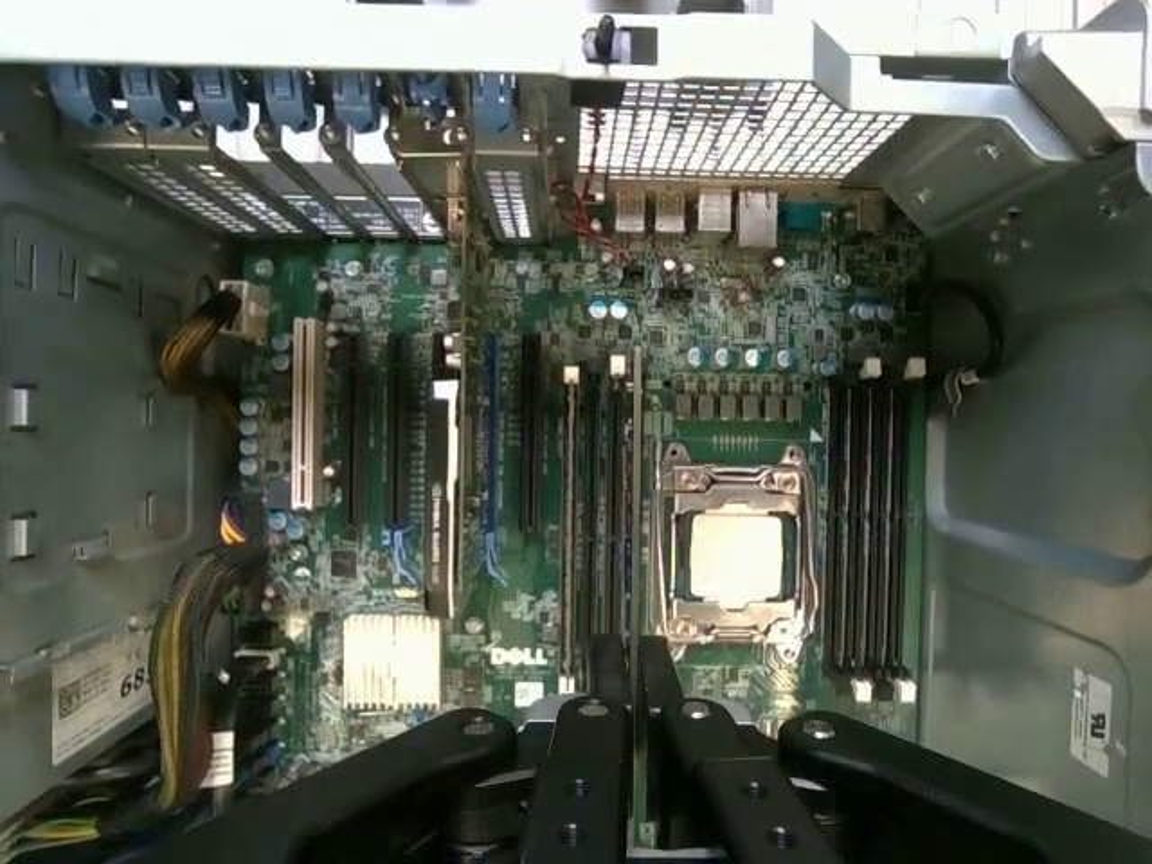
Query: Can I get the width of the CPU socket? I need it in cm.
Result: 7 cm.
